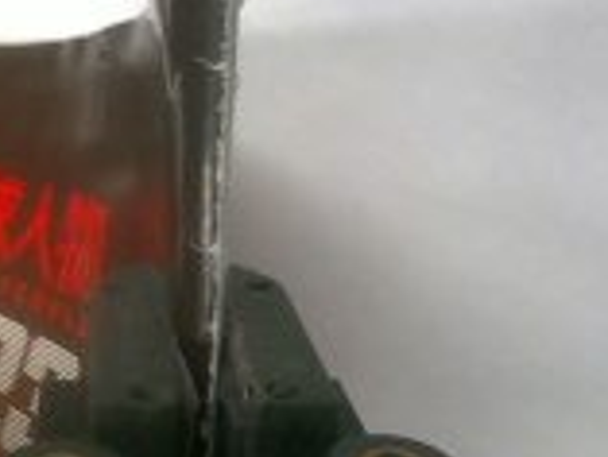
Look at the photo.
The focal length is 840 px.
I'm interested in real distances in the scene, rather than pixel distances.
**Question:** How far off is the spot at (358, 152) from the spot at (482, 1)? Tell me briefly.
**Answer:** It comes to 3.5 centimeters.

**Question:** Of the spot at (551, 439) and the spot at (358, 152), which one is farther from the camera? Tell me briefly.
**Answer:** I'd go with the spot at (358, 152).

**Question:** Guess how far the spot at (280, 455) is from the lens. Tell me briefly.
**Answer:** Approximately 7.8 centimeters.

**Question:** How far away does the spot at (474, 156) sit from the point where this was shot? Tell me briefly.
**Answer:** 15.7 centimeters or so.

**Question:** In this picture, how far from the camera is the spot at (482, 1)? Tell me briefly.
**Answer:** 16.7 centimeters, roughly.

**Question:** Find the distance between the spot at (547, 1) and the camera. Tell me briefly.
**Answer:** 16.3 centimeters from the camera.

